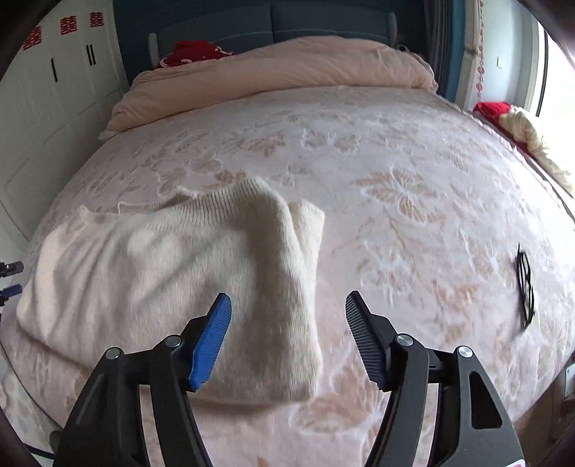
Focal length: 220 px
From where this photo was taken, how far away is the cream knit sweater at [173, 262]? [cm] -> Roughly 22.3 cm.
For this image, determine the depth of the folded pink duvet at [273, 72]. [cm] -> Roughly 74.1 cm.
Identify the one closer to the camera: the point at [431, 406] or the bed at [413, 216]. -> The point at [431, 406].
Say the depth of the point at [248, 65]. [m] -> Roughly 0.715 m.
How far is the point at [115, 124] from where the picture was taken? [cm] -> Roughly 70.3 cm.
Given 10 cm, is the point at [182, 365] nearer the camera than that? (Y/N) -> Y.
